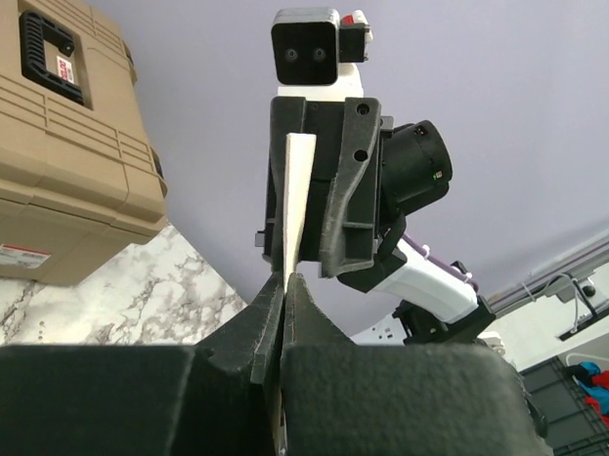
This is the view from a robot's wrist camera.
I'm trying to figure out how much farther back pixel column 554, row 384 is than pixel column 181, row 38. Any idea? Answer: Just about 1.68 m.
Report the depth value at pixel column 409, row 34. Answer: Estimated at 0.67 m.
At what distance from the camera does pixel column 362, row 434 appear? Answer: Approximately 0.03 m.
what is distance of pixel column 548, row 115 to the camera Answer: It's roughly 0.68 m from the lens.
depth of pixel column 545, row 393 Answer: The depth is 2.40 m.
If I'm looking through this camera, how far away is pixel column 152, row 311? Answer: The depth is 0.66 m.
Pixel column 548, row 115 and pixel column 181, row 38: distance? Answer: My estimate is 0.70 m.
